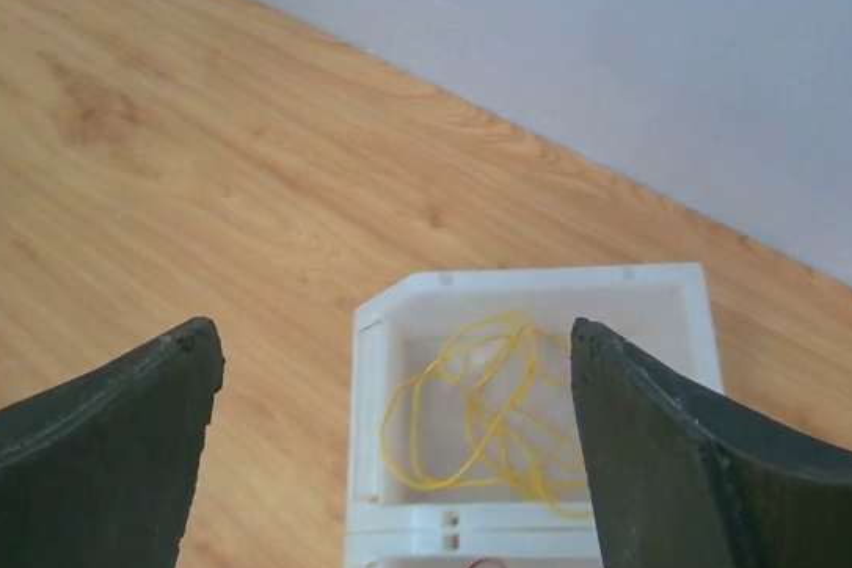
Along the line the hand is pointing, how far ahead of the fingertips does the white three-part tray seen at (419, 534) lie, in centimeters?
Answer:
1.3 cm
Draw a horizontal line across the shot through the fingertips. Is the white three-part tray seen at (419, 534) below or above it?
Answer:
below
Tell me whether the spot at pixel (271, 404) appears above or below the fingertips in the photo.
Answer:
below
